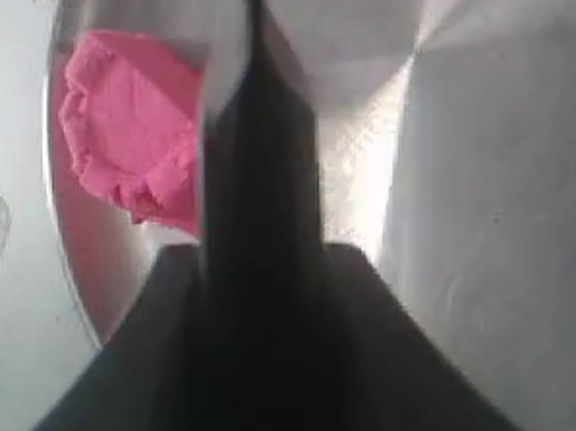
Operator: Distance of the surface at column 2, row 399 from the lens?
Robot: 32.7 centimeters
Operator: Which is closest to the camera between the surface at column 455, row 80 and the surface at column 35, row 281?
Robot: The surface at column 455, row 80
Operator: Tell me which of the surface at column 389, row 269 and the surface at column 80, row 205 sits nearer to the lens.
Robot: The surface at column 389, row 269
